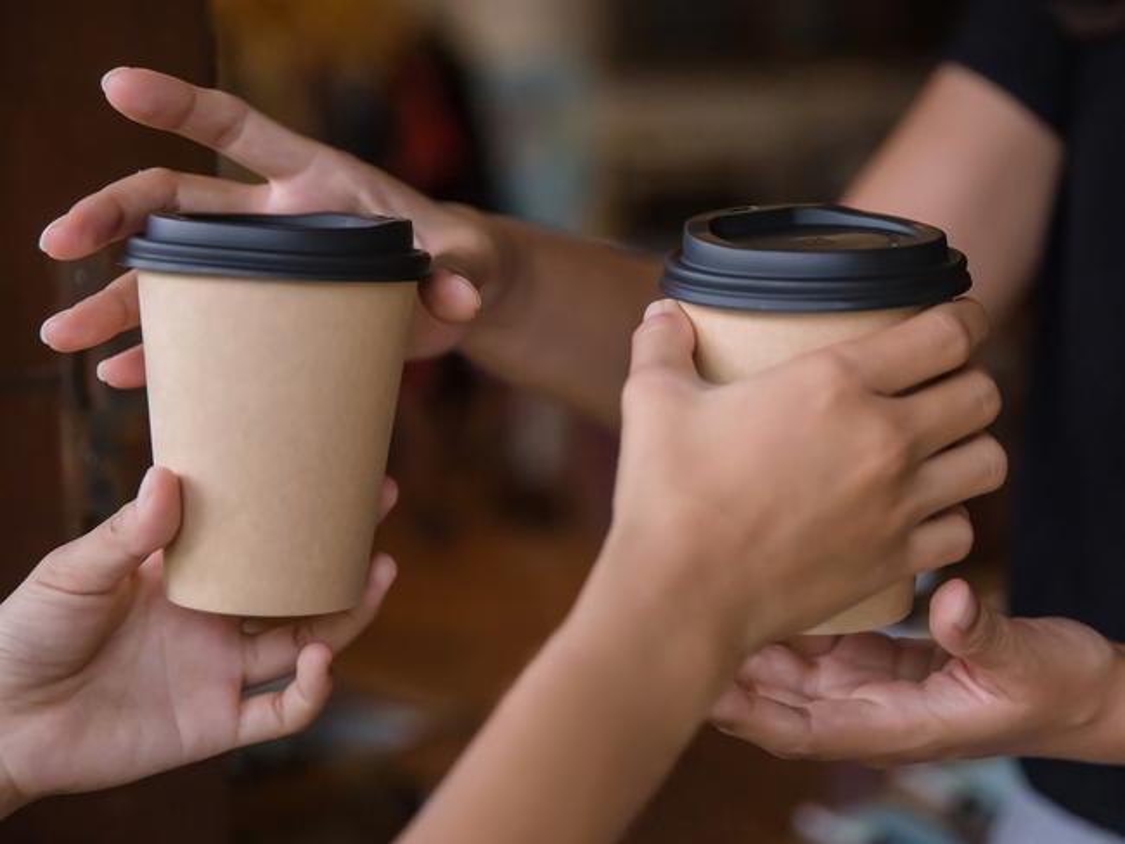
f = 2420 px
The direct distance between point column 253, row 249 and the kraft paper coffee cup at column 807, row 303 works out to 0.16 m.
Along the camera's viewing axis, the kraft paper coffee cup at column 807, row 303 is 0.67 m out.
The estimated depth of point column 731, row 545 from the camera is 0.64 m.
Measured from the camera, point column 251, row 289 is 0.70 m away.
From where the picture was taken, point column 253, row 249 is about 0.69 m away.
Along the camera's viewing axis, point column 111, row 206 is 0.76 m out.
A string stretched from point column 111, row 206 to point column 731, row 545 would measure 0.24 m.
